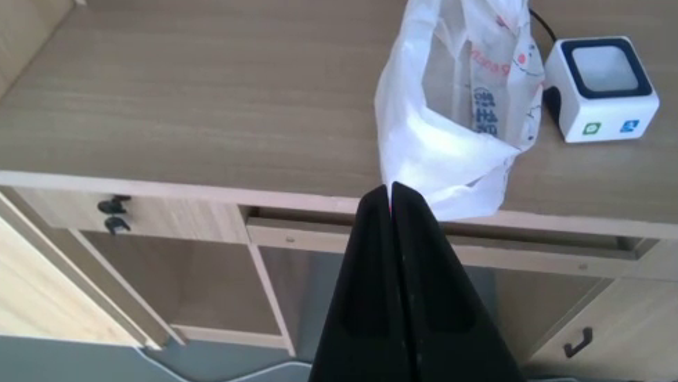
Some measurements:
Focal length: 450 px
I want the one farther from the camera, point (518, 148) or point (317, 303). Point (317, 303).
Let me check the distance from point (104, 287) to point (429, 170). 67.7 cm.
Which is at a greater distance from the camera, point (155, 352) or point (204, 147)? Point (155, 352).
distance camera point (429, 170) 41.2 cm.
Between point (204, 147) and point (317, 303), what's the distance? 72.1 cm.
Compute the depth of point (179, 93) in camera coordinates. 58.2 cm.
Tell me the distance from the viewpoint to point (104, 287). 81.6 cm.
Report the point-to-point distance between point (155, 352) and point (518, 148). 101.2 cm.
